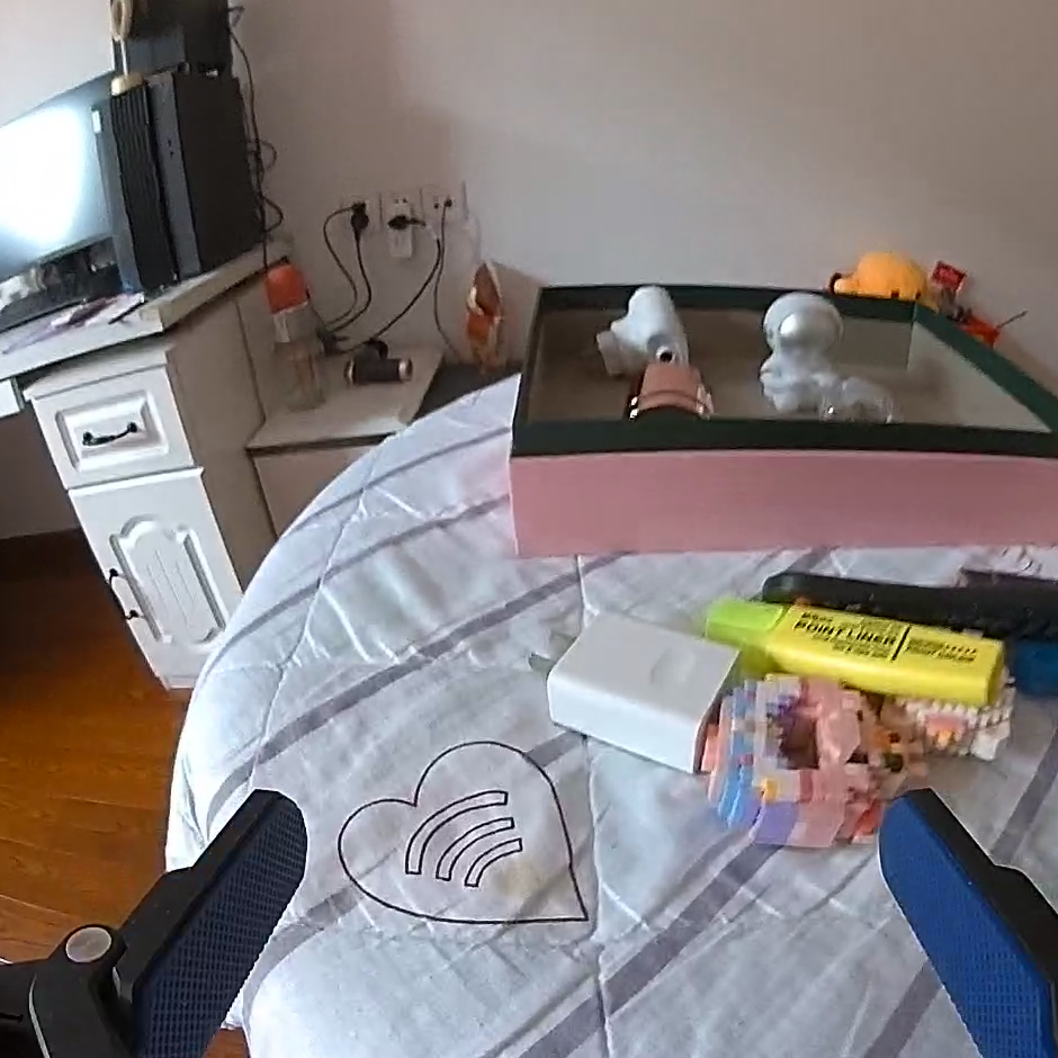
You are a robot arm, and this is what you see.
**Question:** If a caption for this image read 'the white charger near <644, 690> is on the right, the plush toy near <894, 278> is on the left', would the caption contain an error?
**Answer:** yes

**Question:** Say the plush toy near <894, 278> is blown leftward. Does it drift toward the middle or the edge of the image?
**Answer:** the middle

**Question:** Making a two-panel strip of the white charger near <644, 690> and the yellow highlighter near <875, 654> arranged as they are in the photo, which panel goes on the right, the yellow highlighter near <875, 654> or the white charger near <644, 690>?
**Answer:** the yellow highlighter

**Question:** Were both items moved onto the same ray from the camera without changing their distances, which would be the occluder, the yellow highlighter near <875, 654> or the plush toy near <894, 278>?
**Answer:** the yellow highlighter

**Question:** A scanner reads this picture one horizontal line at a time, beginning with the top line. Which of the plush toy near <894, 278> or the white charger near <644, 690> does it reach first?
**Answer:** the plush toy

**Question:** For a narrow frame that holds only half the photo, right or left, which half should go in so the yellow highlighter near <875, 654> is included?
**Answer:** right

